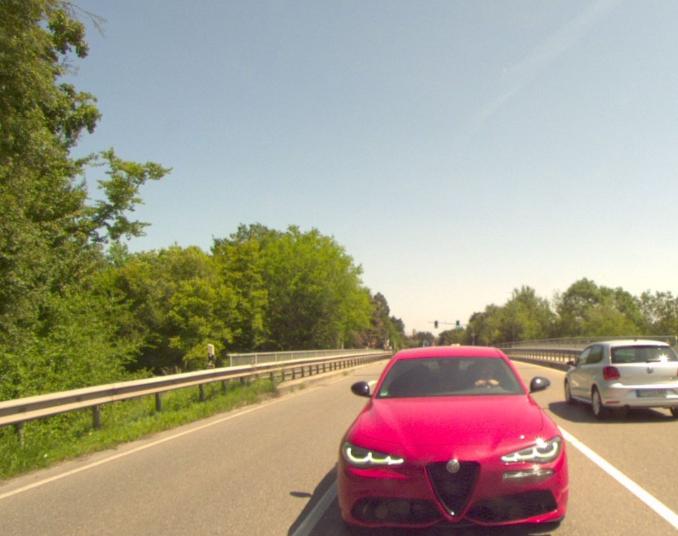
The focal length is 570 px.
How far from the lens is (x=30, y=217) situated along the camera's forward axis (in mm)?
14710

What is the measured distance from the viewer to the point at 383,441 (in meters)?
4.33

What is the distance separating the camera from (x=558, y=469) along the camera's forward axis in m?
4.01

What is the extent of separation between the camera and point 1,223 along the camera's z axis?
10592 millimetres

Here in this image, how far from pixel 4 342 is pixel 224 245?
6175cm

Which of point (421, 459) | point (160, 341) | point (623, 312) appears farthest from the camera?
point (623, 312)

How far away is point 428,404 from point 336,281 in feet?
217

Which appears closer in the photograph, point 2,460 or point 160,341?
point 2,460

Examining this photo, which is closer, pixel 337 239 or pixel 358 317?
pixel 358 317

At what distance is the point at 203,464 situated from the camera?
826cm

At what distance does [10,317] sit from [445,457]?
11.3 m

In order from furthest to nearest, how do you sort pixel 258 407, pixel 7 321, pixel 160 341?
pixel 160 341
pixel 258 407
pixel 7 321

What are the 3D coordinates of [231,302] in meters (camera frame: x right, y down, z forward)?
(-9.14, 3.37, 55.18)

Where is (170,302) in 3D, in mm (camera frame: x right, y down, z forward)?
(-16531, 3872, 63366)

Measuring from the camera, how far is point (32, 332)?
14.0 m

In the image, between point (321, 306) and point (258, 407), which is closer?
point (258, 407)

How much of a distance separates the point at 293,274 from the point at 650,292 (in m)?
44.2

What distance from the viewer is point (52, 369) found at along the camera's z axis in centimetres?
1309

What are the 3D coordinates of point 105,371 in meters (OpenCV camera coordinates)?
(-5.10, 2.42, 14.03)

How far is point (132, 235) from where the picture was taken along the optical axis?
24.5 metres

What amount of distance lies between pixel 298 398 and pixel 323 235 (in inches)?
2099

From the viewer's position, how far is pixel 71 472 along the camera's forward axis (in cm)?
825

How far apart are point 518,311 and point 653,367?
62.7m
